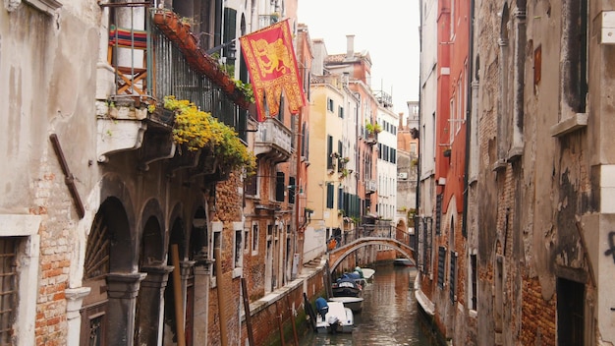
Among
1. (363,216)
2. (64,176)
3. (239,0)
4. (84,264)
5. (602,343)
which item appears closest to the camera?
(602,343)

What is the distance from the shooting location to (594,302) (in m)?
5.79

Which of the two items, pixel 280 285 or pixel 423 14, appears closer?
pixel 280 285

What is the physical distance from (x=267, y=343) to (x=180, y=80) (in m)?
10.3

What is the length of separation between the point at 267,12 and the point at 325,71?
25.8 metres

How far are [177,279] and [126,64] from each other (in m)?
3.63

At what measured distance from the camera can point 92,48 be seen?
23.6 feet

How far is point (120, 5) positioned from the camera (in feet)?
23.7

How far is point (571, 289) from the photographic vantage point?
6.89 meters

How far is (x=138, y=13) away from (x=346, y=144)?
3451 centimetres

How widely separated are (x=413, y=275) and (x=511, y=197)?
41.1 metres

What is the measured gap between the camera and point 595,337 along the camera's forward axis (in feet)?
18.9

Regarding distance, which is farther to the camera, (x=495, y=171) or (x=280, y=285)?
(x=280, y=285)

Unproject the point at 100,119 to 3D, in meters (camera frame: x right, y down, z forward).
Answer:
(-1.94, -0.50, 7.33)

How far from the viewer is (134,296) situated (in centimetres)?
852

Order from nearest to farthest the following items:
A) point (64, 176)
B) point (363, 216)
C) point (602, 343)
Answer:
point (602, 343), point (64, 176), point (363, 216)

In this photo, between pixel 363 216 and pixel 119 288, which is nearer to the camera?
pixel 119 288

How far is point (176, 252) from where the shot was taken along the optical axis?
10656 millimetres

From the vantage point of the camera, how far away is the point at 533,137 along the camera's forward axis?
8227 mm

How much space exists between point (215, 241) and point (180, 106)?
16.6 feet

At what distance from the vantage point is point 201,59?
9.84 meters

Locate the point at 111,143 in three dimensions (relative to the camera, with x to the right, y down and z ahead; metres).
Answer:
(-1.84, -0.28, 7.34)

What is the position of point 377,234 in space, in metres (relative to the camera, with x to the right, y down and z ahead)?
(3.61, 3.16, 40.25)
